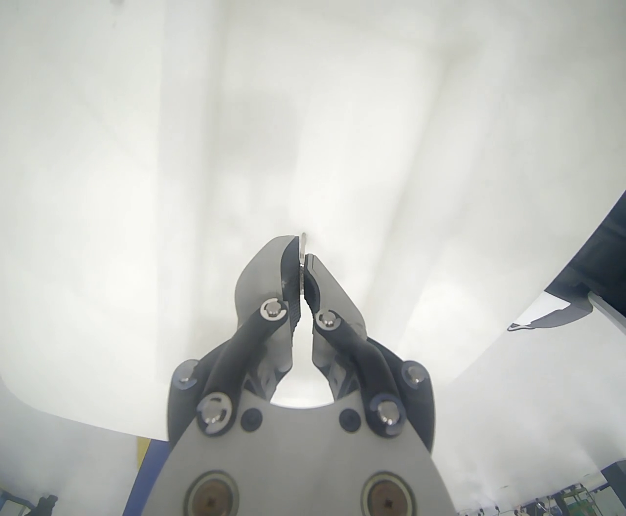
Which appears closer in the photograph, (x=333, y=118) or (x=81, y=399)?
(x=333, y=118)

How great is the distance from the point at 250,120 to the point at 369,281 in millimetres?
163

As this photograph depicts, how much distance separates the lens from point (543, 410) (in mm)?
1631

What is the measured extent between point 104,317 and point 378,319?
0.924 ft

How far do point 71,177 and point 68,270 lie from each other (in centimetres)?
9.1

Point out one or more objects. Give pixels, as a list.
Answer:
- key [304, 238]

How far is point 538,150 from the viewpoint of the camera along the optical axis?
0.542 feet

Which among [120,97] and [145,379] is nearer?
[120,97]

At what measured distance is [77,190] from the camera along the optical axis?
0.547 ft

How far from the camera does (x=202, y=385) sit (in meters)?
0.070

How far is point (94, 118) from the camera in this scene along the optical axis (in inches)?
5.71

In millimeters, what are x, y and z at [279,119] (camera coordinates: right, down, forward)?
(-16, -91, 151)

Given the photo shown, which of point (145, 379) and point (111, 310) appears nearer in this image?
point (111, 310)

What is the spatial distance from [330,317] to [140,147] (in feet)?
0.560

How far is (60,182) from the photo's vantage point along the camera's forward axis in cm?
16.3

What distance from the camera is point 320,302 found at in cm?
10.2

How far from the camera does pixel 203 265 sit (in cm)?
20.2

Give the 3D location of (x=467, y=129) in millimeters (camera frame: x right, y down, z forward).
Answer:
(115, -91, 158)
